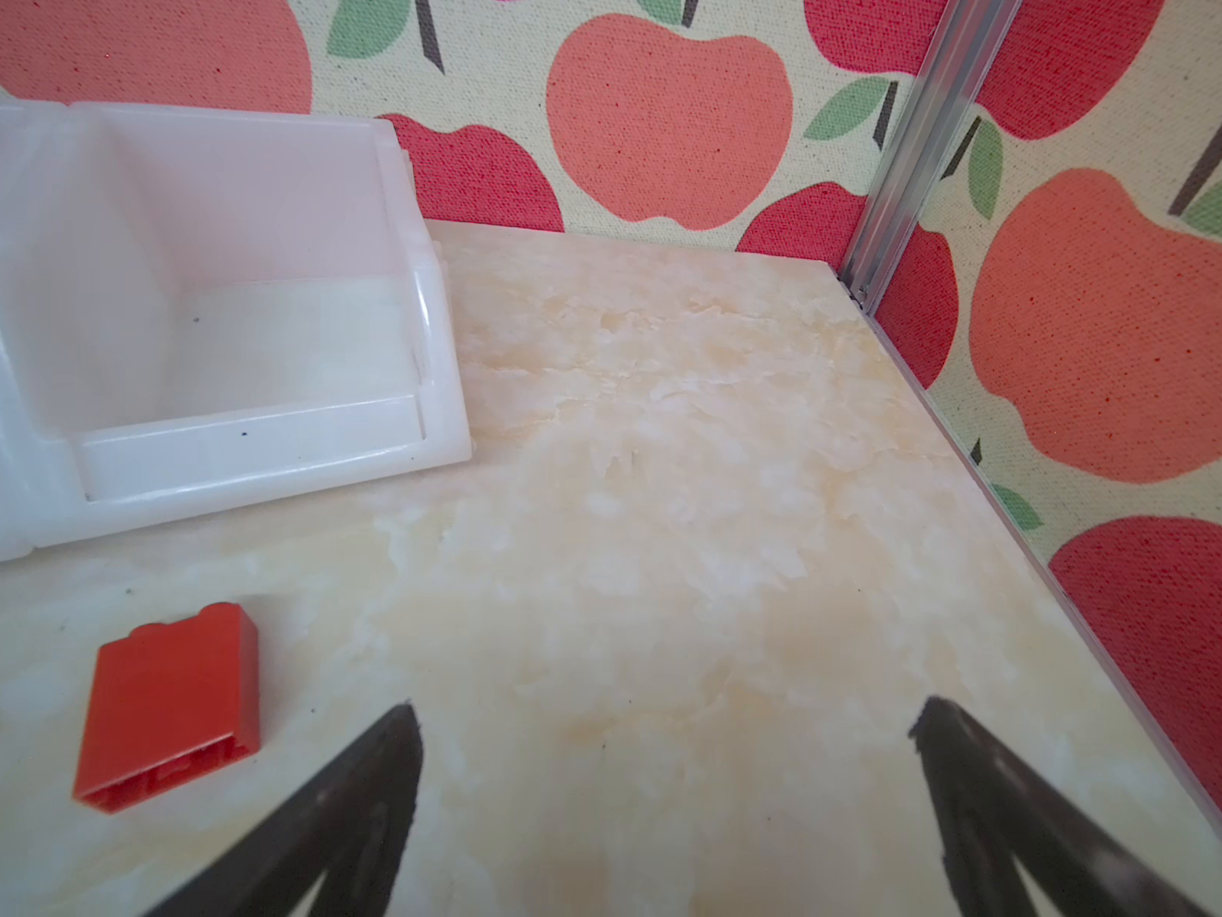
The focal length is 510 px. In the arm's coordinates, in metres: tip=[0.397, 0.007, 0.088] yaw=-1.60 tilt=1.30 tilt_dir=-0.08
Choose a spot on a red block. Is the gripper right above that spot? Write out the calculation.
Red block: pixel (176, 689)
Where the gripper would land: (616, 838)
Error right in the image ≈ -0.122 m
Error up in the image ≈ 0.024 m
Image right, in the arm's axes = (cos(yaw), sin(yaw)) = (cos(-1.60), sin(-1.60)) = (-0.029, -1.000)
Image up, in the arm's axes = (-sin(yaw), cos(yaw)) = (1.000, -0.029)
Move = error right · image right + error up · image up = -0.122 · (-0.029, -1.000) + 0.024 · (1.000, -0.029) = (0.028, 0.121) m
Goal = tip + move = (0.397, 0.007) + (0.028, 0.121) = (0.425, 0.128) m
Distance to move = √(0.028² + 0.121²) = 0.124 m
Lined up (within 0.02 m)? 0.124 ≥ 0.02, so no
